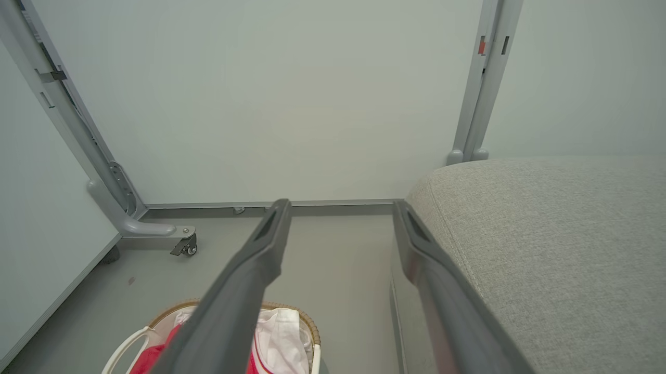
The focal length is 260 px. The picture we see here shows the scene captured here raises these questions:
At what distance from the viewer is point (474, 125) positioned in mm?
648

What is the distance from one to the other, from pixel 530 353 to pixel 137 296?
811 millimetres

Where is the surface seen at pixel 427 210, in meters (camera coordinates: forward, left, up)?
(0.367, -0.137, -0.035)

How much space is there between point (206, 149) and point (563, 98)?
0.921 m

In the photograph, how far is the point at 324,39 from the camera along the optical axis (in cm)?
55.1

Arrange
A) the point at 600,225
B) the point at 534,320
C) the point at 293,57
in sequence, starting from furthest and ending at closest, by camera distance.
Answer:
the point at 293,57 > the point at 600,225 > the point at 534,320

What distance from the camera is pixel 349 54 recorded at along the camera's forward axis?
1.857 feet

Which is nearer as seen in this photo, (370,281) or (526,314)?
(526,314)

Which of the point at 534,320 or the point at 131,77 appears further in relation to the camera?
the point at 131,77

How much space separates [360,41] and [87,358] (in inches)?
35.85

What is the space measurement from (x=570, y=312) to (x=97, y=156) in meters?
0.997

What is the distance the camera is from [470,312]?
0.062m

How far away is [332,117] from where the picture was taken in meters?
0.647

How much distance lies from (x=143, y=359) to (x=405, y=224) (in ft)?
1.681

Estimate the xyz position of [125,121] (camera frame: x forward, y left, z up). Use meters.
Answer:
(0.667, 0.559, 0.175)

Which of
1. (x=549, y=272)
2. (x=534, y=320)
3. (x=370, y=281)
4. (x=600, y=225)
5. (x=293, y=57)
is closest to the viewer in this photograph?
(x=534, y=320)

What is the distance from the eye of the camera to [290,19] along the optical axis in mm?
530

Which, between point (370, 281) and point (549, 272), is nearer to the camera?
point (549, 272)

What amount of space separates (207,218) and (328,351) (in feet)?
1.974

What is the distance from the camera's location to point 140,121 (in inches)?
26.27

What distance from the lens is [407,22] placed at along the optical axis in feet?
1.733

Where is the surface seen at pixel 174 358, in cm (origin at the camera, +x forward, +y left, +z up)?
(5.2, 3.4, -3.7)

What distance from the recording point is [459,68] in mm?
576
